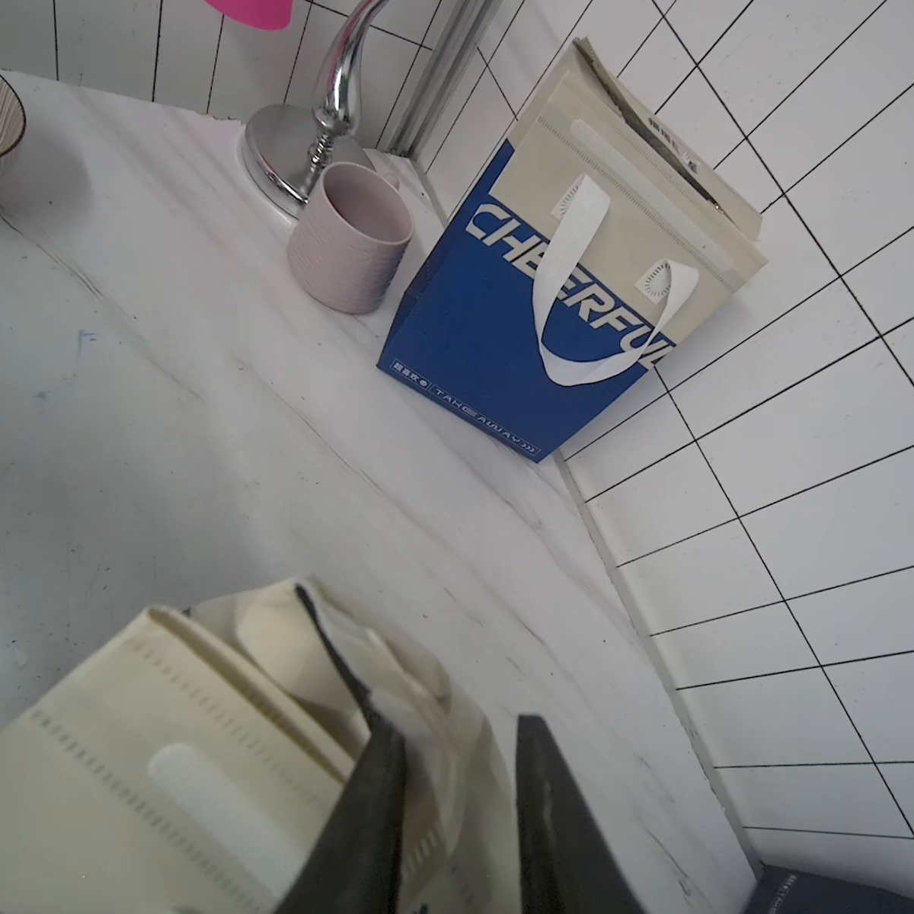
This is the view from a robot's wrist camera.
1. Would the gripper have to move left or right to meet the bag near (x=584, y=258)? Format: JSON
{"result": "right"}
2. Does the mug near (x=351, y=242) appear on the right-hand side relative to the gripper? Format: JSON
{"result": false}
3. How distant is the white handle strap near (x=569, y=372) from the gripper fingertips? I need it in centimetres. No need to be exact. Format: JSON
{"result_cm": 38}
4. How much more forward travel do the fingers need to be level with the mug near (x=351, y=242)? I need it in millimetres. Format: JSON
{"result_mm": 409}
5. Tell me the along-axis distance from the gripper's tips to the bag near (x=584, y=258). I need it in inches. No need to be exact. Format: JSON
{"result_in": 14}
